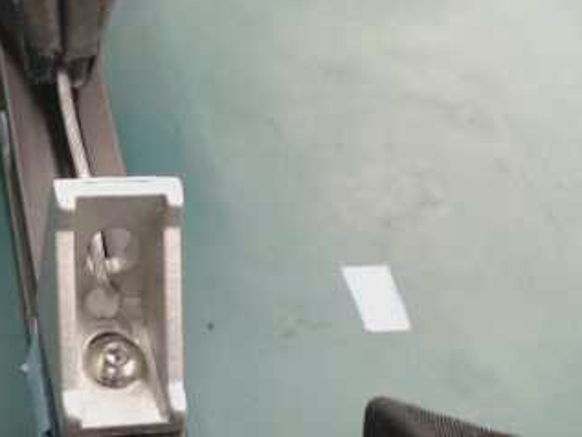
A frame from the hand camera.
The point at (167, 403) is 1.6 inches above the table.
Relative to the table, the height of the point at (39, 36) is 1.9 inches.
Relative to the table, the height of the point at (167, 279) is 2.1 inches.
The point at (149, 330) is 1.6 inches above the table.
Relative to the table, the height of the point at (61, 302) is 2.0 inches.
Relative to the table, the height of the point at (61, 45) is 1.8 inches.
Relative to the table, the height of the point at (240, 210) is 0.0 inches.
